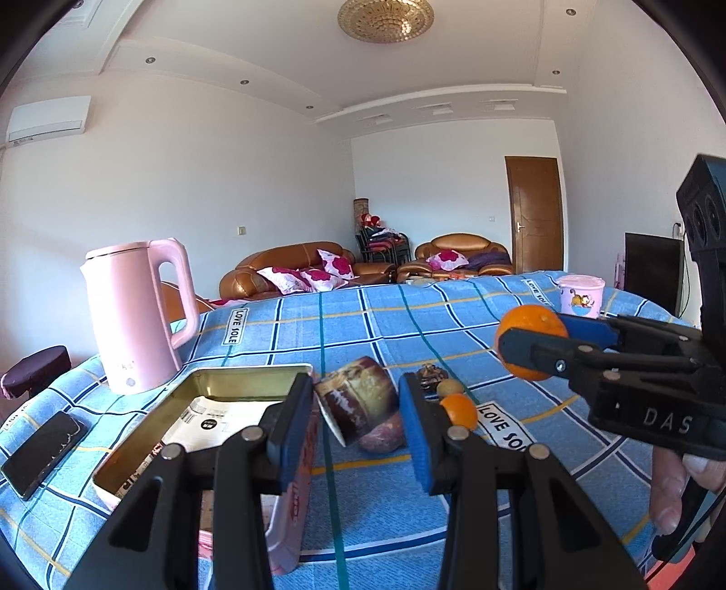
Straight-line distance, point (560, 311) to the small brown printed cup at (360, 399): five hundred fifty millimetres.
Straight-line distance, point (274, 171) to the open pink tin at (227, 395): three thousand three hundred three millimetres.
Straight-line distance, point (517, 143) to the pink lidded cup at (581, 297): four thousand three hundred sixty-one millimetres.
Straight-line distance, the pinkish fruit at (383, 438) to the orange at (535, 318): one hundred thirty-one millimetres.
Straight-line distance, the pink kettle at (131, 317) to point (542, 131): five thousand nine millimetres.
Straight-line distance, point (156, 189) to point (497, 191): four thousand three hundred forty-eight millimetres.
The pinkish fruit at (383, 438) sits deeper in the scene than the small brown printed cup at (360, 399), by seventy-eight millimetres.
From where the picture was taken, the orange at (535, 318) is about one hundred twenty-six millimetres away.
